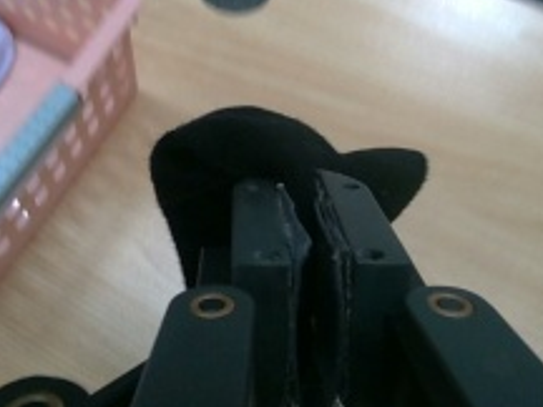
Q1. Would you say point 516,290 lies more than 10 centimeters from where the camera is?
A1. yes

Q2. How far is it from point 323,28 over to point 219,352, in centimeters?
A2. 31.4 centimeters

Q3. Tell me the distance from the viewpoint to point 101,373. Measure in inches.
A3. 10.2 inches

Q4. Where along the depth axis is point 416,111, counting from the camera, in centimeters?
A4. 32.8 centimeters

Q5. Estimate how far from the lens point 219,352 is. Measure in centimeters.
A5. 6.3 centimeters

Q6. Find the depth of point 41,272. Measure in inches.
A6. 10.8 inches

